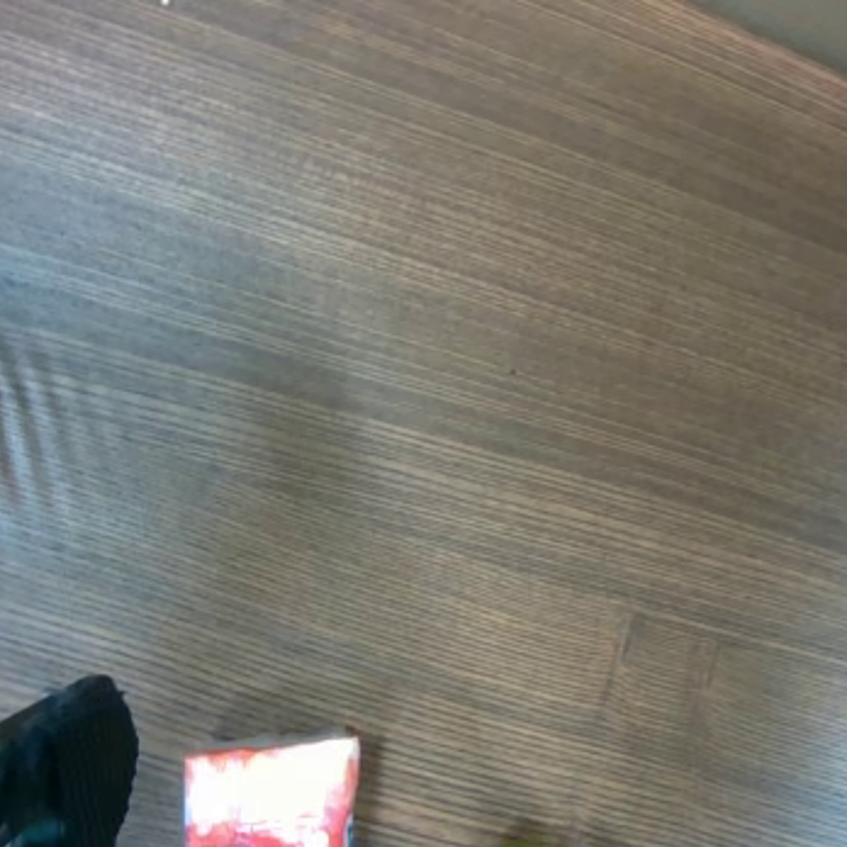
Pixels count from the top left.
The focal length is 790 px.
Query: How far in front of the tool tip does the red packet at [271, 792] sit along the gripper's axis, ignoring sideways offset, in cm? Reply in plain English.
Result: Along the gripper's pointing direction, the red packet at [271, 792] lies ahead of the fingertips by 9.4 cm.
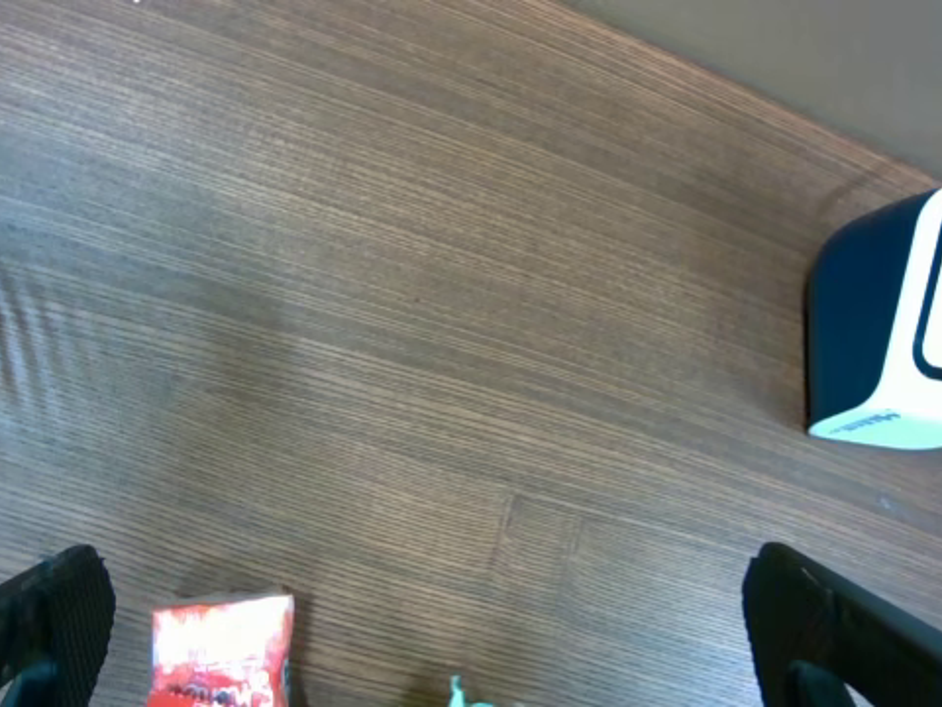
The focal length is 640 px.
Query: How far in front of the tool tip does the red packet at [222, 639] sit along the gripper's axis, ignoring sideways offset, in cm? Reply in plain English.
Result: Along the gripper's pointing direction, the red packet at [222, 639] lies ahead of the fingertips by 9.4 cm.
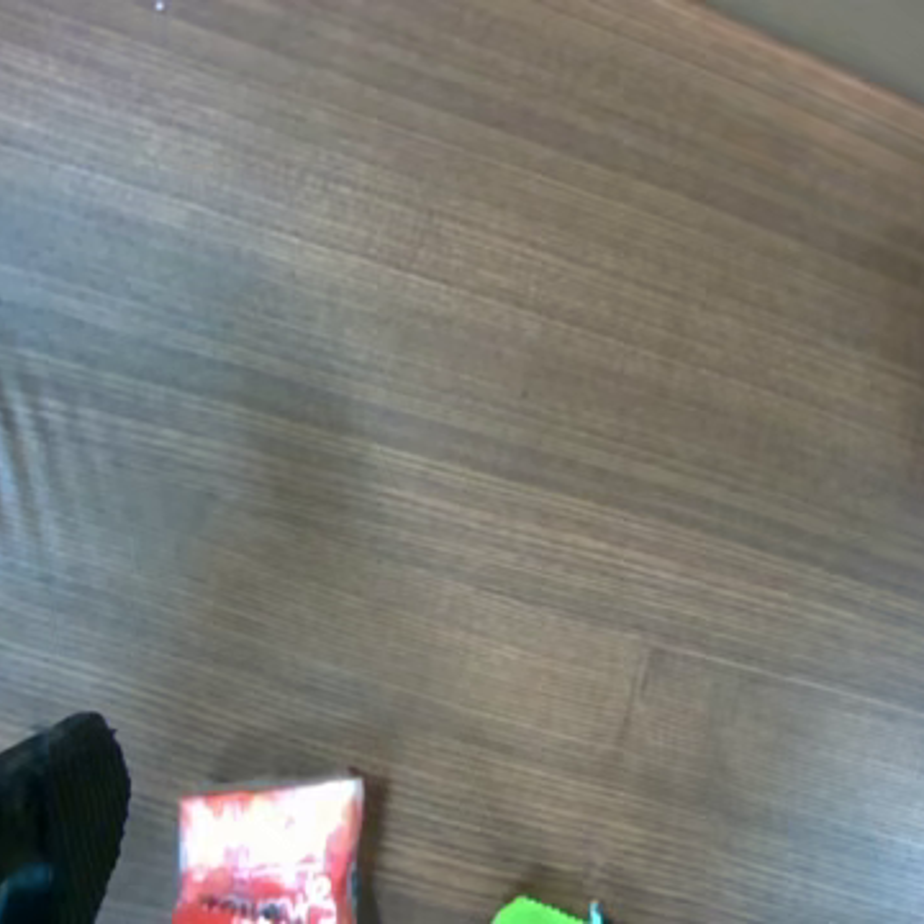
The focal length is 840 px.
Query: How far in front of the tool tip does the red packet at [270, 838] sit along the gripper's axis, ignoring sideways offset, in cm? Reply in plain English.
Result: Along the gripper's pointing direction, the red packet at [270, 838] lies ahead of the fingertips by 9.4 cm.
